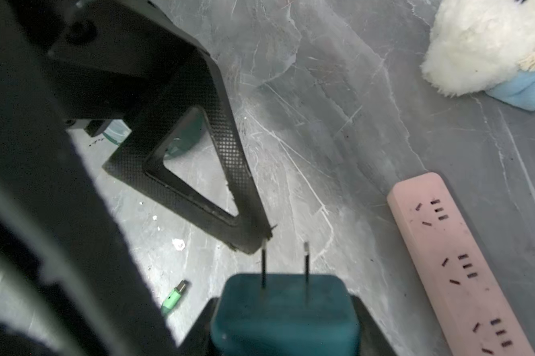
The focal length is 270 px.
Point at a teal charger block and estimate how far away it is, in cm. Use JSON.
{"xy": [283, 329], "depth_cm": 6.8}
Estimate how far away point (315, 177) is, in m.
0.272
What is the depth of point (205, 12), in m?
0.379
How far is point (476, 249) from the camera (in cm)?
20.7
